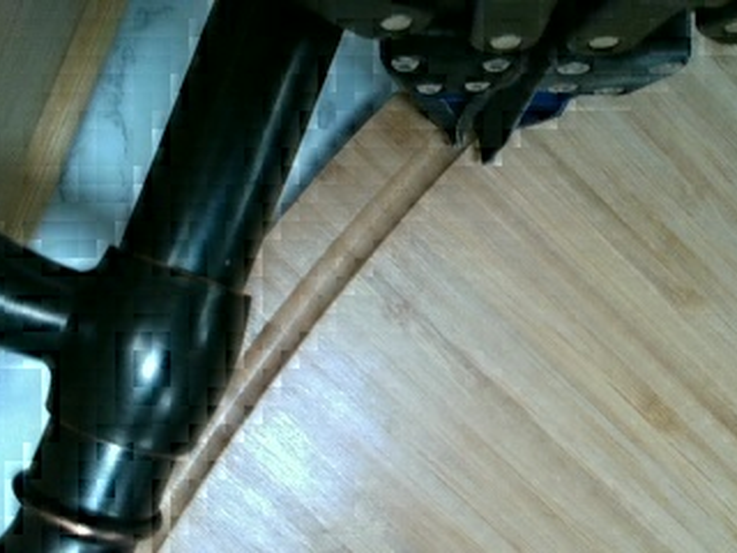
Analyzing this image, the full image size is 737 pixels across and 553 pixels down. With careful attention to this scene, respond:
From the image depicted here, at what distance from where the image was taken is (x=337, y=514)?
0.198 meters

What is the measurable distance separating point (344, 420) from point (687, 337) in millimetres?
105

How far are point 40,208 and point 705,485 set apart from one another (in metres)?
0.207

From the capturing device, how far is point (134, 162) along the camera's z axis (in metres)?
0.190

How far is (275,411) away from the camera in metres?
0.195

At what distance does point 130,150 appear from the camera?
19.0 cm

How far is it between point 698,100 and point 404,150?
0.298 feet

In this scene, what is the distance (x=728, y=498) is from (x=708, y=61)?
131mm

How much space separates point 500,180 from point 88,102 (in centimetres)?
11.6

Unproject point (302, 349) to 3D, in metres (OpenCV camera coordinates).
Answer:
(-0.018, 0.020, 0.196)

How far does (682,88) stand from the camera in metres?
0.215

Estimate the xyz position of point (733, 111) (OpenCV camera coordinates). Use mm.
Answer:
(109, -49, 218)

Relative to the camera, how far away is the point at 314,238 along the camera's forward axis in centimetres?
19.6

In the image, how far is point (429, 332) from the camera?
0.662 ft

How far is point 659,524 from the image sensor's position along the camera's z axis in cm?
21.5

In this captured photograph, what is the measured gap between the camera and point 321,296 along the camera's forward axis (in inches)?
7.74

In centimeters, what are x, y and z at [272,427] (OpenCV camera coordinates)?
(-2.6, 4.1, 19.5)

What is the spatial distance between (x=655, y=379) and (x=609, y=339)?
1.9cm
